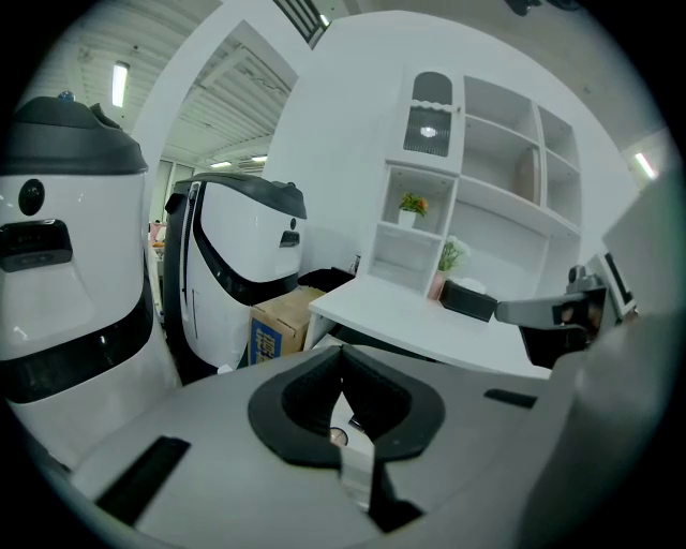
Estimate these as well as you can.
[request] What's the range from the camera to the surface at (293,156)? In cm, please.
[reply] approx. 102.1 centimetres
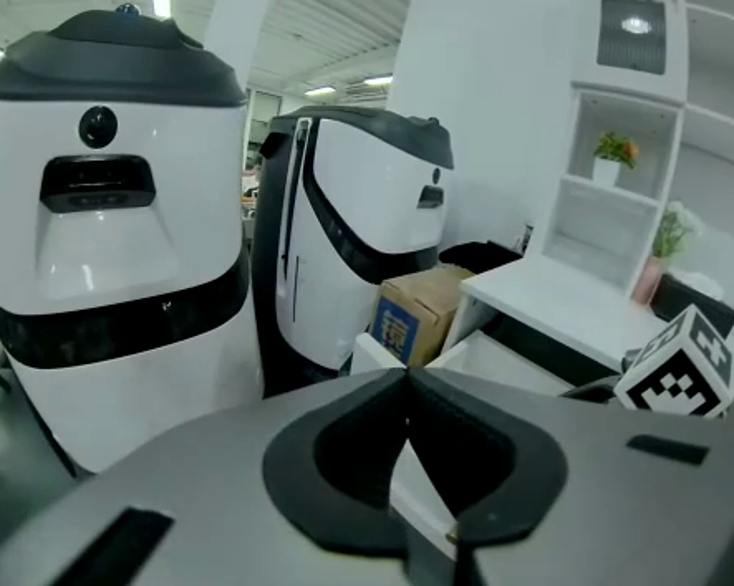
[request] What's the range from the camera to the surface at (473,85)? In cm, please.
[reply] approx. 77.6 centimetres
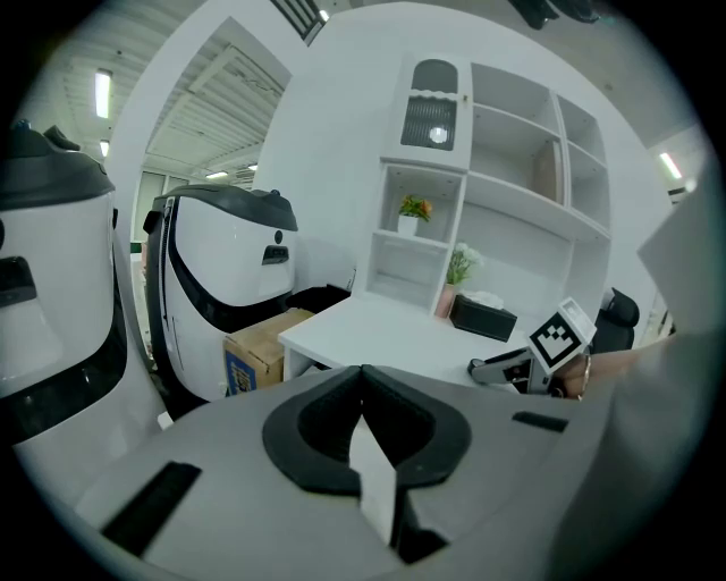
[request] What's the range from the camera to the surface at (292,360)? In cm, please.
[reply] approx. 32.0 centimetres
